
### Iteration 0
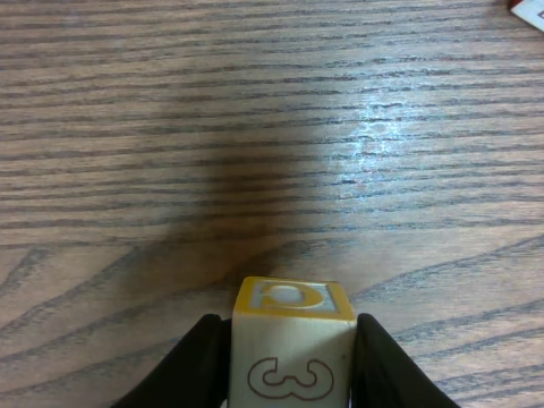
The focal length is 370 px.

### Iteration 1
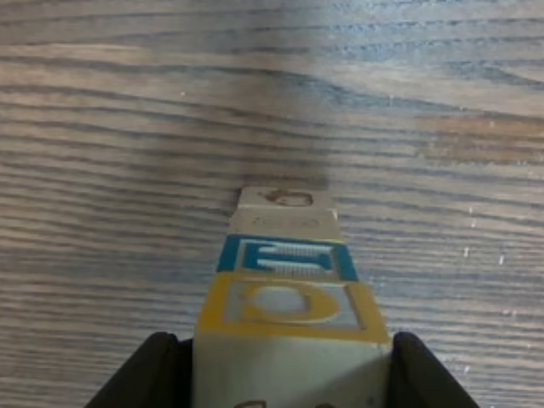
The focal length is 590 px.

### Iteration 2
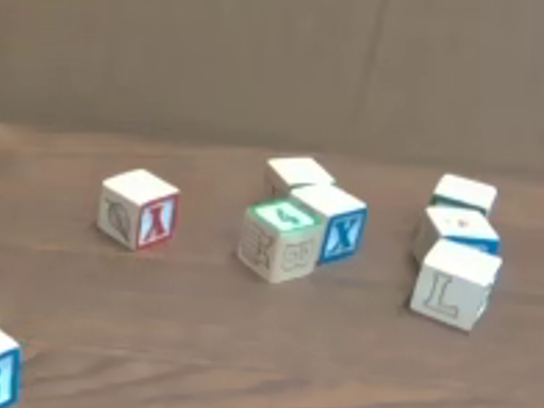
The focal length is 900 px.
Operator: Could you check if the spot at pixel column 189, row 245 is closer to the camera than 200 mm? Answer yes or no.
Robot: no
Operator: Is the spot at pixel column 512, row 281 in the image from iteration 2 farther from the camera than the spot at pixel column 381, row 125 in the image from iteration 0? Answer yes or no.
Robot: yes
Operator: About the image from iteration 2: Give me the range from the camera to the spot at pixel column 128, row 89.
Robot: about 621 mm
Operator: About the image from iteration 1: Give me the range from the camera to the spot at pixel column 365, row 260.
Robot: about 212 mm
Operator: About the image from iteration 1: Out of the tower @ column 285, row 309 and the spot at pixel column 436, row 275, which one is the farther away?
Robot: the spot at pixel column 436, row 275
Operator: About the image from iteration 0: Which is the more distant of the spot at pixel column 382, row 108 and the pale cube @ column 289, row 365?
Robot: the spot at pixel column 382, row 108
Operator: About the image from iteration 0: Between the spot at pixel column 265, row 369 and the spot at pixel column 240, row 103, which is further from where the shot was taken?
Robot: the spot at pixel column 240, row 103
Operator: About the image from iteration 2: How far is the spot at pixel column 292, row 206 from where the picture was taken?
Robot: about 496 mm
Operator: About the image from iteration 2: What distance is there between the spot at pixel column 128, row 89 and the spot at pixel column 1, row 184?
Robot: about 134 mm
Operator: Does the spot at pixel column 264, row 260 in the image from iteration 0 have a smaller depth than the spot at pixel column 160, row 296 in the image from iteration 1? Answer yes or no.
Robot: yes
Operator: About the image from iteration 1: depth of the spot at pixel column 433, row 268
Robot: about 212 mm
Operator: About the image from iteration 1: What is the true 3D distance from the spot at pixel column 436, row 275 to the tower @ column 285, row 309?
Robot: about 132 mm
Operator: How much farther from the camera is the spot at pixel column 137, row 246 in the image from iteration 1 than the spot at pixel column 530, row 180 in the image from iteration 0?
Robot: 104 mm
